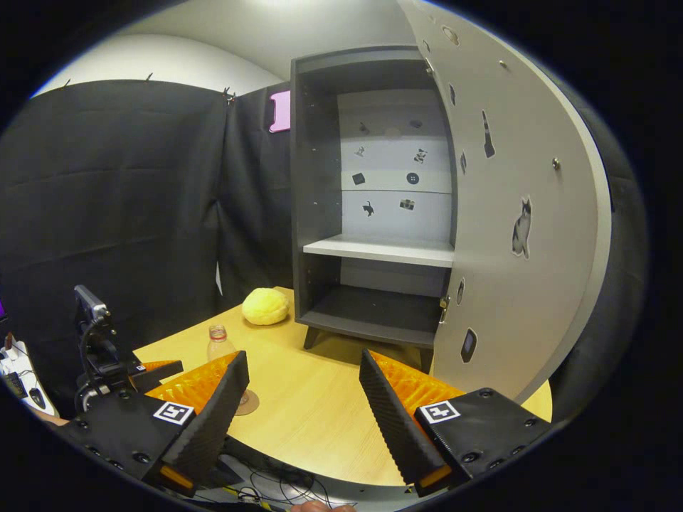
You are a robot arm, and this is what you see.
If you measured from the camera, how much farther would the point at (183, 105) be than the point at (393, 414) in centimeters? Format: JSON
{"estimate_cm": 61.1}
Quick one: depth of the point at (351, 268) in centimeters? Format: JSON
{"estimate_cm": 68.9}
Now find how far the point at (155, 243) is from the point at (351, 268). Report lengths in centimeters. Format: JSON
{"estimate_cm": 89.2}
Taking depth into account, what's the distance between the point at (183, 105) and the point at (393, 414) in centimeters? Format: JSON
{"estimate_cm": 137.9}
Please give distance of the point at (213, 115) from the point at (272, 429). Report lengths in centimeters. Format: JSON
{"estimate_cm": 146.7}
How far from the camera would you say the point at (188, 363) is in centimeters? Format: JSON
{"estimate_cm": 45.8}
closest to cam between the point at (155, 243) and the point at (272, 429)? Format: JSON
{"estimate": "point at (272, 429)"}
